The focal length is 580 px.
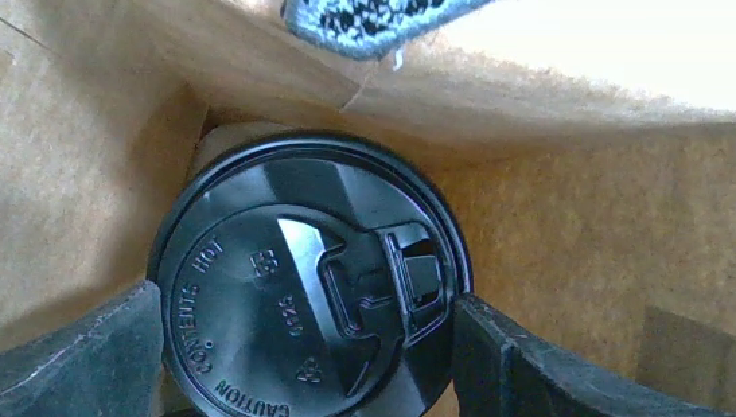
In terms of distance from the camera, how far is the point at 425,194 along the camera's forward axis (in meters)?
0.140

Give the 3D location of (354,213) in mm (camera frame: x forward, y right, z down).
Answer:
(140, -3, 1)

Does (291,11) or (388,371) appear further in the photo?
(388,371)

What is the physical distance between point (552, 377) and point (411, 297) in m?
0.057

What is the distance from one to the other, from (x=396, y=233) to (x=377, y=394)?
4.1cm

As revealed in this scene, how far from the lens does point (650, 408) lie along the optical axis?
0.241 feet

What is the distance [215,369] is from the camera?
0.142 metres

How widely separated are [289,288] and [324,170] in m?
0.031

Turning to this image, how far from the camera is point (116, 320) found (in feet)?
0.373

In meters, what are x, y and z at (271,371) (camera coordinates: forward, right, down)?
(0.143, -0.025, 0.041)

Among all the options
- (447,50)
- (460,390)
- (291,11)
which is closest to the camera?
(291,11)

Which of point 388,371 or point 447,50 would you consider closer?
point 447,50

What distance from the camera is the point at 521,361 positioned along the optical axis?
96 mm

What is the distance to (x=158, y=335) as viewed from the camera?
0.139m

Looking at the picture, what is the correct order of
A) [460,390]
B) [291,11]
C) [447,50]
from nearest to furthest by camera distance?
[291,11] → [447,50] → [460,390]

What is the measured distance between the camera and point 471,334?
12.2 cm

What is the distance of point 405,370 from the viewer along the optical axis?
0.467ft

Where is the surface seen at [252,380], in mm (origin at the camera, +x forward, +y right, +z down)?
(143, -29, 44)

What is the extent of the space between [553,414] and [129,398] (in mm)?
87

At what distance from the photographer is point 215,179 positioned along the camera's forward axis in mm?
141

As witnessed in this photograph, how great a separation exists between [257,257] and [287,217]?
0.013 meters
